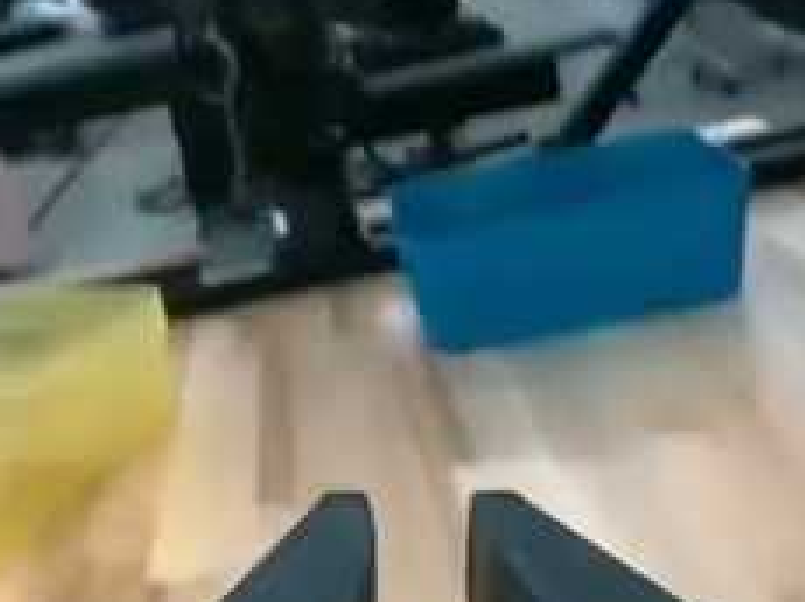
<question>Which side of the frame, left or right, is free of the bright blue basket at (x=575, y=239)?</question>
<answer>Left.</answer>
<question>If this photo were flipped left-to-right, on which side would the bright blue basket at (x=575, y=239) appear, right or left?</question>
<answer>Left.</answer>
